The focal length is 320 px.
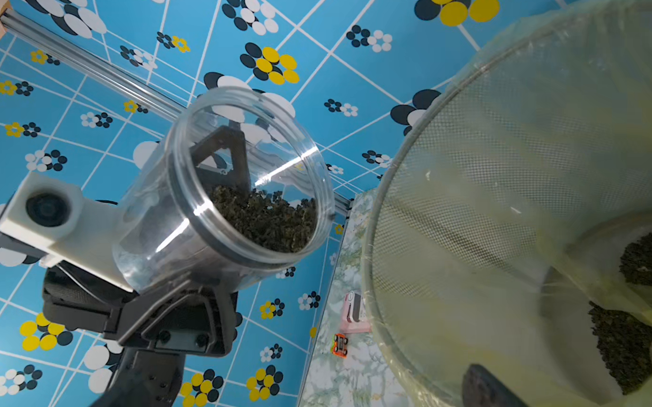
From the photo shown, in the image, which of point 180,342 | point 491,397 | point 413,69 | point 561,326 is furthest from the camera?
point 413,69

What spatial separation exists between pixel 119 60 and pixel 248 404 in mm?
883

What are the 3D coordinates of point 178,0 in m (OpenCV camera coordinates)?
(-0.263, -0.337, 0.539)

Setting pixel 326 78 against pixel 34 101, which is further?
pixel 34 101

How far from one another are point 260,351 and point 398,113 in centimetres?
66.9

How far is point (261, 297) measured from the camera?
0.88 meters

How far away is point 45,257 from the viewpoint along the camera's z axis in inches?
7.33

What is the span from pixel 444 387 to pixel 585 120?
9.77 inches

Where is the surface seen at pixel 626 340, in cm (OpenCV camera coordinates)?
(30.1, 13.0, 35.3)

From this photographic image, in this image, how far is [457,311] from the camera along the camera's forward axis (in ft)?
1.05

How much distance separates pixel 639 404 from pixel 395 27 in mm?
467

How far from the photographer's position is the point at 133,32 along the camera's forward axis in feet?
2.09

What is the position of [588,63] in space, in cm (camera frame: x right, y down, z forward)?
(18.9, -9.6, 25.2)

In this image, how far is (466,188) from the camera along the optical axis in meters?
0.37

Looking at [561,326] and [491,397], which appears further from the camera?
[561,326]

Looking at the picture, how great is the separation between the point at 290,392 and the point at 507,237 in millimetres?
740

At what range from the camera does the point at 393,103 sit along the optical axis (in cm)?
60.9

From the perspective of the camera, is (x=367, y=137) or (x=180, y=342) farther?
(x=367, y=137)

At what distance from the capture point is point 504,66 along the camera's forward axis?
290mm

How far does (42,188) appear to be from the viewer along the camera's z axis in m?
0.17

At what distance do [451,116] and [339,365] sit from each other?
578 millimetres

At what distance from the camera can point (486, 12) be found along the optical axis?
0.42m

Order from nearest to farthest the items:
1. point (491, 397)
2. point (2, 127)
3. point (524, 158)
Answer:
point (491, 397)
point (524, 158)
point (2, 127)
